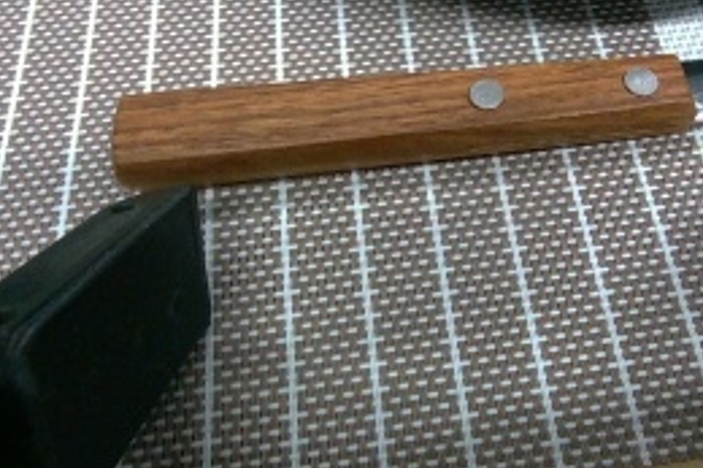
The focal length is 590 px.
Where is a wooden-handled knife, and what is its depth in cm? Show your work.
Location: (233, 133)
Opposite edges: (558, 62), (564, 146)
Span in pixels = sqrt((564 - 558)**2 + (146 - 62)**2) = 84 px
Physical span ~ 1.5 cm
Depth = focal length * physical span / span in pixels = 590 * 1.5 / 84 = 10.5 cm
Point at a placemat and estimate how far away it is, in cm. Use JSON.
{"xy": [493, 331], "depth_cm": 9.5}
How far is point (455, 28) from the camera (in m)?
0.12
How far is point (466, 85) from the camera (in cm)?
10.1
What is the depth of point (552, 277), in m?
0.10
